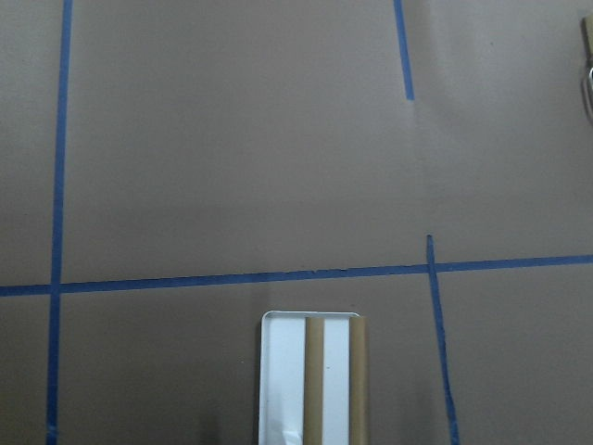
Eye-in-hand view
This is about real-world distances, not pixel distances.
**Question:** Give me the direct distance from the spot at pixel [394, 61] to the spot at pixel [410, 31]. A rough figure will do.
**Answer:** My estimate is 5 centimeters.

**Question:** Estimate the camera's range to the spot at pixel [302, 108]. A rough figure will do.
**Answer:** Somewhere near 50 centimeters.

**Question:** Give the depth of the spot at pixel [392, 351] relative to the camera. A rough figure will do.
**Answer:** Approximately 46 centimeters.

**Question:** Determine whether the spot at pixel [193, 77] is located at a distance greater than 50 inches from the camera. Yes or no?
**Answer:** no

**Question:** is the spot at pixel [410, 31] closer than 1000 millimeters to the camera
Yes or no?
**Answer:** yes

